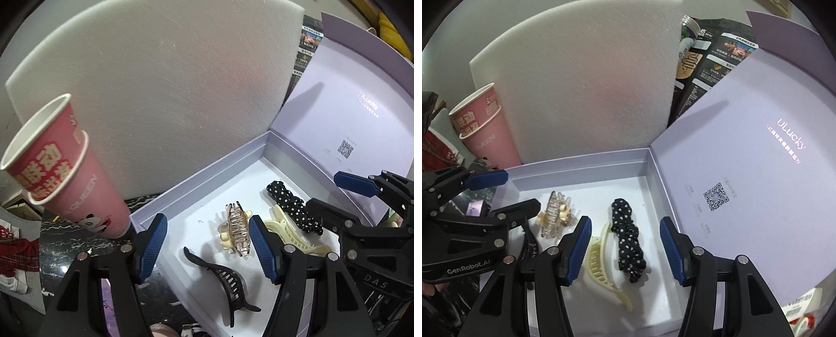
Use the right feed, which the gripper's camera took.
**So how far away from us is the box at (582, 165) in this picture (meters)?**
0.218 meters

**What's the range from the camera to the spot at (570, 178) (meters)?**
0.232 meters

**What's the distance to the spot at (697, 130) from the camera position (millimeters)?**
155 millimeters

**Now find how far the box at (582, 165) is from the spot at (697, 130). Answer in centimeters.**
15.6 centimeters

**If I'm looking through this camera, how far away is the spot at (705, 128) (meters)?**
0.148 meters

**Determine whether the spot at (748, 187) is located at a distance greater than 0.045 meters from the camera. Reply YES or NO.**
YES

